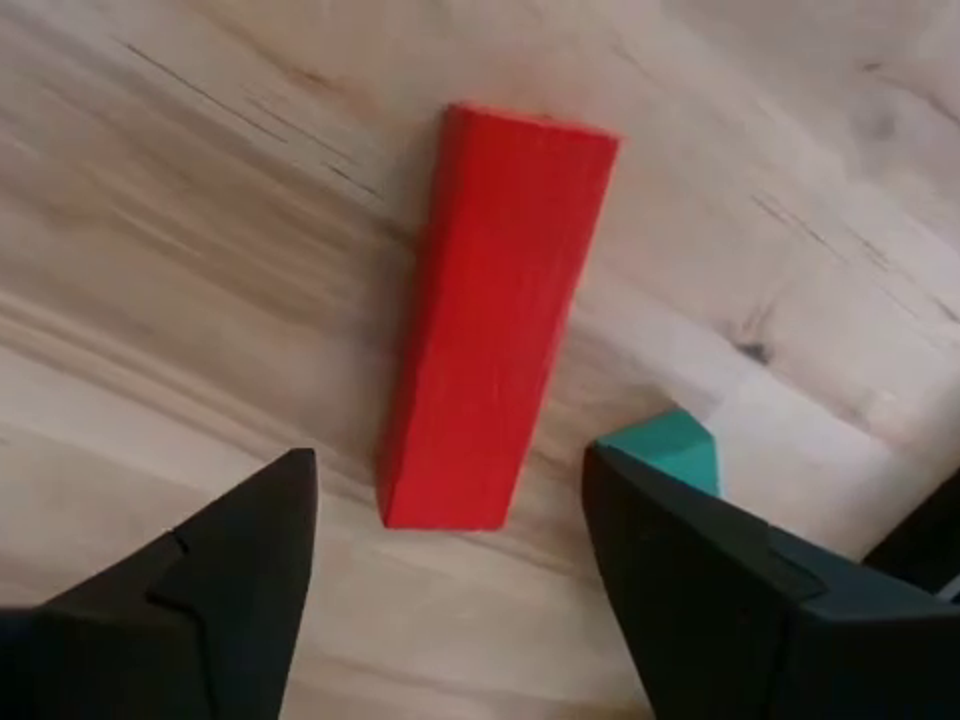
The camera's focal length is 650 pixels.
How far should the hand move laterally to line up with the red bar block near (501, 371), in mm? Use a full sentence.
For the fingers to line up with the red bar block, the hand should shift 11 millimeters right.
Moving forward 64 millimeters along where it's aimed, does the hand stay short of the red bar block?
no
vertical offset of the red bar block from the tool axis in the gripper's frame, in mm? Use a full sentence.
For the arm to point straight at the red bar block, its up/down shift in the gripper's own frame is 8 millimeters up.
